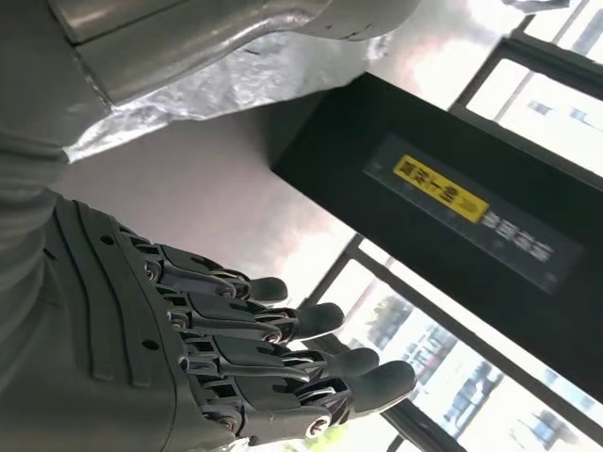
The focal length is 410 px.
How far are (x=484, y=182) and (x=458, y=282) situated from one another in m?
0.093

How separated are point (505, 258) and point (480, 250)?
0.021m

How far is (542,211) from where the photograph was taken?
1.092ft

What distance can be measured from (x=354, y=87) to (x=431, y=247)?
0.188 m

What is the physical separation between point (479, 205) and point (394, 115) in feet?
0.405

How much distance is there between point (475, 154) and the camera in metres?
0.364

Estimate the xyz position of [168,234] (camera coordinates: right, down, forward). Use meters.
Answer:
(-0.125, 0.009, 0.391)

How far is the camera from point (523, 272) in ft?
1.078

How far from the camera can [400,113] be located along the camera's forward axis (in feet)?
1.312

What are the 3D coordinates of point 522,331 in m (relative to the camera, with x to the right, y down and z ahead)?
(0.181, 0.087, 0.320)

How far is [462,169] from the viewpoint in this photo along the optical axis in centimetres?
36.6

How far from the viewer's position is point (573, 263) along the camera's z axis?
0.316 m

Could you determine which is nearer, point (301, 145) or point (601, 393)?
point (601, 393)

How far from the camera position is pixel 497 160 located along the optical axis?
0.356 m

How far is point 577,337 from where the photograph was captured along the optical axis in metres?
0.304

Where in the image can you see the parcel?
(209, 88)
